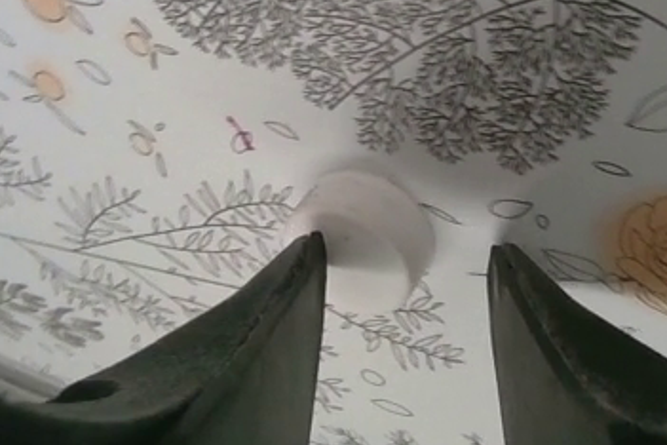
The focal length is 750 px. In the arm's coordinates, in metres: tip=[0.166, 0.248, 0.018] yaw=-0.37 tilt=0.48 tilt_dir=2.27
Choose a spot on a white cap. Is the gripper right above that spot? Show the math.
White cap: pixel (369, 223)
Going straight down, the gripper lands at: (407, 251)
Error right in the picture ≈ -0.008 m
Error up in the picture ≈ 0.004 m
Picture right, in the arm's axes = (cos(yaw), sin(yaw)) = (cos(-0.37), sin(-0.37)) = (0.932, -0.362)
Picture up, in the arm's axes = (-sin(yaw), cos(yaw)) = (0.362, 0.932)
Move = error right × picture right + error up × picture up = -0.008 × (0.932, -0.362) + 0.004 × (0.362, 0.932) = (-0.006, 0.007) m
Goal = tip + move = (0.166, 0.248) + (-0.006, 0.007) = (0.160, 0.255) m
Distance to move = √((-0.006)² + 0.007²) = 0.009 m
Lined up (within 0.02 m)? 0.009 < 0.02, so yes
